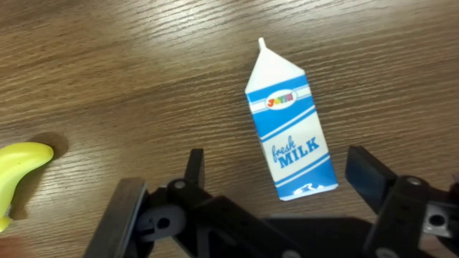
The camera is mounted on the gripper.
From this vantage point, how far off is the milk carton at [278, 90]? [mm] 164
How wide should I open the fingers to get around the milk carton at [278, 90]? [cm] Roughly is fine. 4
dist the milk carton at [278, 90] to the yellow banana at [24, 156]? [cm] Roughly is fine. 22
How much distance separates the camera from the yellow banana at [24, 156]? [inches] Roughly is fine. 9
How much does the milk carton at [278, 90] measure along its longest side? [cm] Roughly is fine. 12
